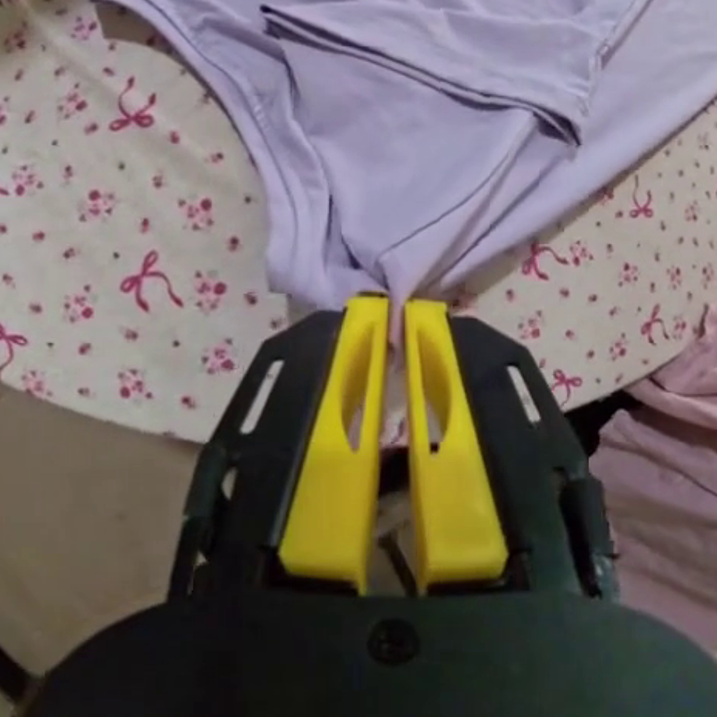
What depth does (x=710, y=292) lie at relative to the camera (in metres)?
0.305

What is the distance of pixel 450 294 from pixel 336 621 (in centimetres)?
22.4

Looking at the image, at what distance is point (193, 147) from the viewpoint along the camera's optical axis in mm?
212

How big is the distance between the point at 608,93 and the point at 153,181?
31.1 centimetres

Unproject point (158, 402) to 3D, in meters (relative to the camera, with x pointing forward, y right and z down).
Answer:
(0.235, -0.114, 0.027)

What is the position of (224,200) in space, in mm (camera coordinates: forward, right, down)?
(221, -74, -84)

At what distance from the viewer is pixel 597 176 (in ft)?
0.788

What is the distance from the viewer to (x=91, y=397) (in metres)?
0.227

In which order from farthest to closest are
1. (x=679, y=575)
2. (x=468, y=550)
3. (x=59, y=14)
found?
(x=679, y=575), (x=59, y=14), (x=468, y=550)

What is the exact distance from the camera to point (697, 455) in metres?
0.281

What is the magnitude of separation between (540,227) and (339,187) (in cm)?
12.1

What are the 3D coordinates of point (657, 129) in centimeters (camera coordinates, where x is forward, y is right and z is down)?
(25.1, 22.8, -17.1)

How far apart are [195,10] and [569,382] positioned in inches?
13.57

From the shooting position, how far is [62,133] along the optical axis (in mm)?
196

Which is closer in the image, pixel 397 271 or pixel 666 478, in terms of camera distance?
pixel 397 271

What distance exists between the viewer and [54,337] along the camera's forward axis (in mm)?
217

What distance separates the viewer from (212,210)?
0.221 m

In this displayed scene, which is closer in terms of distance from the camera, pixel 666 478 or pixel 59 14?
pixel 59 14

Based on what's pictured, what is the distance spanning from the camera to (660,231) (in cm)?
28.2

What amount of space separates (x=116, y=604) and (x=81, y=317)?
134.3cm

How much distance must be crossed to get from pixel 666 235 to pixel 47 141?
441 mm

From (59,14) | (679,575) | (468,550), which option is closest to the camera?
(468,550)
